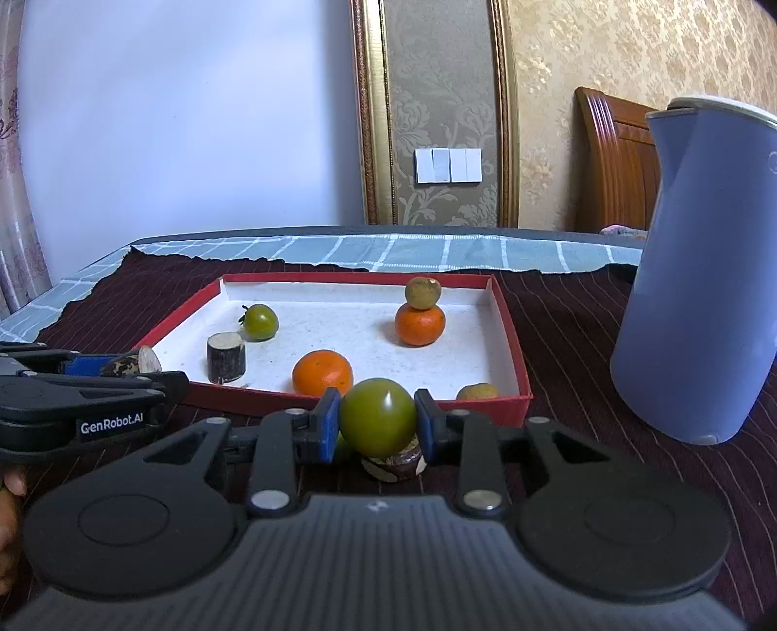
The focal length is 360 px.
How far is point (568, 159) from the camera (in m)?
0.912
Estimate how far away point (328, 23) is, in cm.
74.9
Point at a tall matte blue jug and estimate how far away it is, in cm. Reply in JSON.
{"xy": [670, 362], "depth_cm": 18.3}
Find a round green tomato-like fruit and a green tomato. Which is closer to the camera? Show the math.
Round green tomato-like fruit: at (376, 410), depth: about 12.3 cm
Green tomato: at (260, 321), depth: about 32.8 cm
Comparison: 12.3 < 32.8
Closer: round green tomato-like fruit
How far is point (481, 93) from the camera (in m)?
0.785
